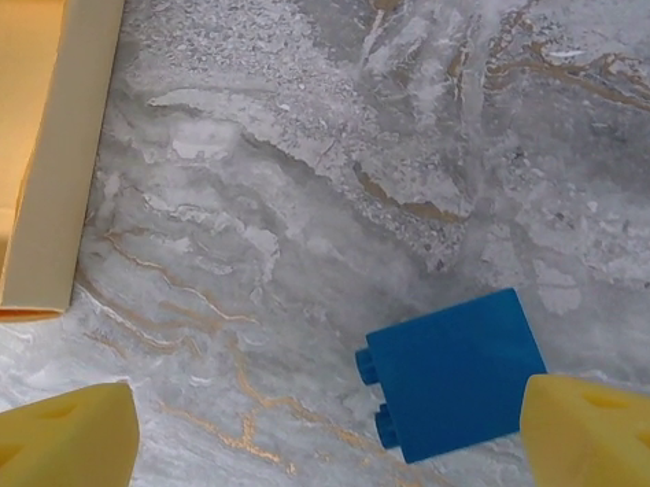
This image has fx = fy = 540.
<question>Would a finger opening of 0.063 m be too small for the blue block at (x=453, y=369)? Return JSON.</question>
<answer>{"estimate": false}</answer>
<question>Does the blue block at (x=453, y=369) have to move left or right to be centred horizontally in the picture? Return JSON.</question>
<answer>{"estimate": "left"}</answer>
